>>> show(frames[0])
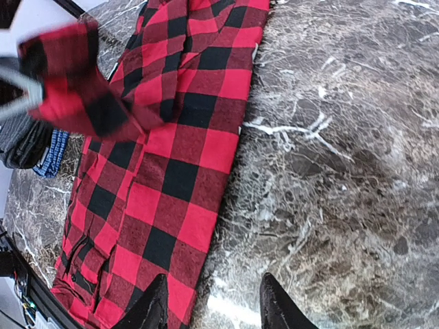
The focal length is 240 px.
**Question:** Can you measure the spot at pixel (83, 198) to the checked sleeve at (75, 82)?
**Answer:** Roughly 17.7 centimeters.

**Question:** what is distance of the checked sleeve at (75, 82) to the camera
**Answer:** Roughly 17.2 centimeters.

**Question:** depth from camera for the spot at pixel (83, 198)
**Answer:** Roughly 28.9 centimeters.

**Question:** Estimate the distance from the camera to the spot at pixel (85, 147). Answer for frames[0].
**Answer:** Roughly 32.6 centimeters.

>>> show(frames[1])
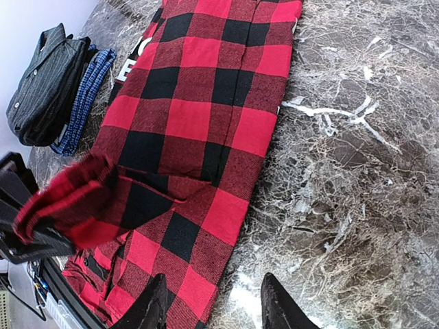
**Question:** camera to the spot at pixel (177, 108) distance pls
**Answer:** Roughly 21.9 centimeters.

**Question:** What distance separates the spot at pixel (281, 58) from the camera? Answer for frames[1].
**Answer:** Roughly 20.1 centimeters.

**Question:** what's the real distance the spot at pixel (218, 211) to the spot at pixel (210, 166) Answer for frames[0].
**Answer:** Roughly 4.5 centimeters.

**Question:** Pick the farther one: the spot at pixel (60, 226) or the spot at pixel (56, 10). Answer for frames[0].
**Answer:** The spot at pixel (56, 10).

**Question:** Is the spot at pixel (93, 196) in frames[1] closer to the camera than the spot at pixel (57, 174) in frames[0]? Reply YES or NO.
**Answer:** YES.

